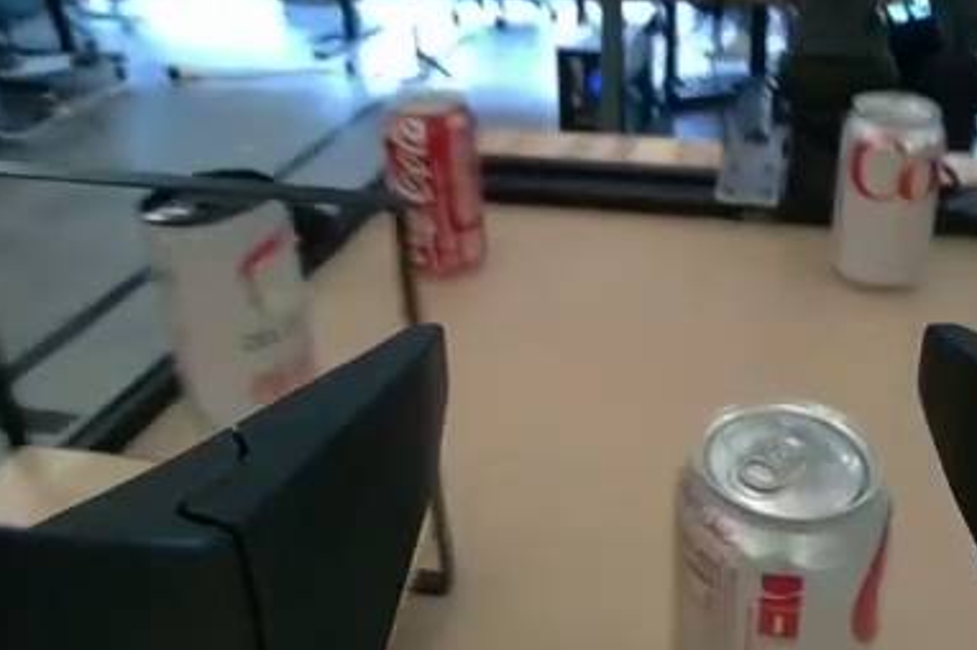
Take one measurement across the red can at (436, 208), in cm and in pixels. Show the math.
Real span ≈ 12.9 cm
Opposite edges: (425, 93), (443, 274)
Span in the image = √((443 − 425)² + (274 − 93)²) = 182 px
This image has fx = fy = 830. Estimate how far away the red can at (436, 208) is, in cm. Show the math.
Depth = focal length × real span ÷ span in the image = 830 × 12.9 ÷ 182 = 58.8 cm
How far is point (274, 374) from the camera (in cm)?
36.1
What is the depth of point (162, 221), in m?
0.329
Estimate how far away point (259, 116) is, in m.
3.526
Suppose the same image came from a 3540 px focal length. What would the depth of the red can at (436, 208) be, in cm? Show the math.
Depth = focal length × real span ÷ span in the image = 3540 × 12.9 ÷ 182 = 250.9 cm
